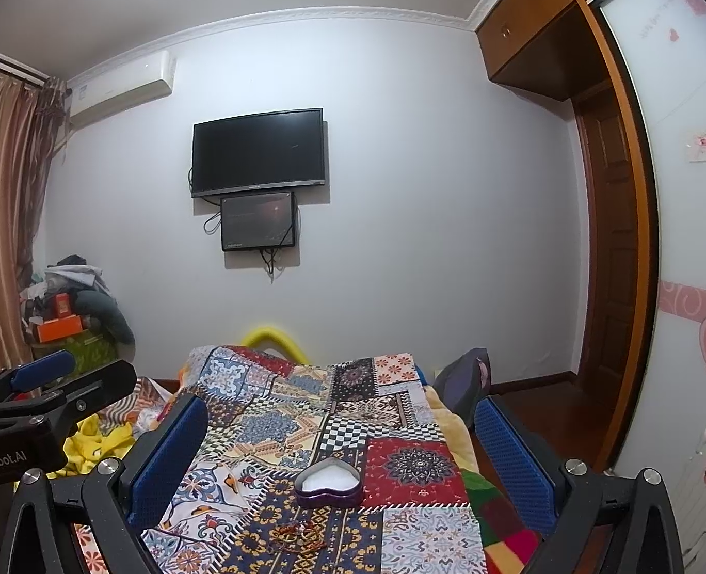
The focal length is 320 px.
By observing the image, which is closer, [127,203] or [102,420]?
[102,420]

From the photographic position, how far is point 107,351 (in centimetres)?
145.0

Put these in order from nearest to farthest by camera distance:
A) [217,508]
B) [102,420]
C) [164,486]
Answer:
[164,486] → [217,508] → [102,420]

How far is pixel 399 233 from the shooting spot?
167.2 centimetres

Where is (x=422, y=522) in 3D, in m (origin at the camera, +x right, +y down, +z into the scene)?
(0.092, 0.289, 0.311)

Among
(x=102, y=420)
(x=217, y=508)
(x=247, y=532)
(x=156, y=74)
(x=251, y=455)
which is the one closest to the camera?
(x=247, y=532)

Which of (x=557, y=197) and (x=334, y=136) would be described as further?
(x=557, y=197)

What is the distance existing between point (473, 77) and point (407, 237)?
3.865 feet

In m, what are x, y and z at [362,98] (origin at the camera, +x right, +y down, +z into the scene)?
(0.065, -1.066, 1.580)

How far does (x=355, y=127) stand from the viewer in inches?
62.85

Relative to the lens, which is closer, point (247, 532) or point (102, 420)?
point (247, 532)

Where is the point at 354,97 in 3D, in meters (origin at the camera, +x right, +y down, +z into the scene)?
(0.022, -1.071, 1.576)

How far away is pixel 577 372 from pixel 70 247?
3622mm

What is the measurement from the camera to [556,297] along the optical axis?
70.34 inches

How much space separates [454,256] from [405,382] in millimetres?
999

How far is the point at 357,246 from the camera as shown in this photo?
5.461 ft

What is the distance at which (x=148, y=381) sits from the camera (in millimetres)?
1047

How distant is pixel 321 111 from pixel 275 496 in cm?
168.1

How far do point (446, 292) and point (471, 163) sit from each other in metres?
0.765

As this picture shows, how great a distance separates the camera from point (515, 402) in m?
1.724

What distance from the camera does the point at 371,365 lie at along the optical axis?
3.319 feet

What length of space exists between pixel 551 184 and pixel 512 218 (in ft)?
1.414

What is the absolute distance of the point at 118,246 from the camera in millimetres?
1555
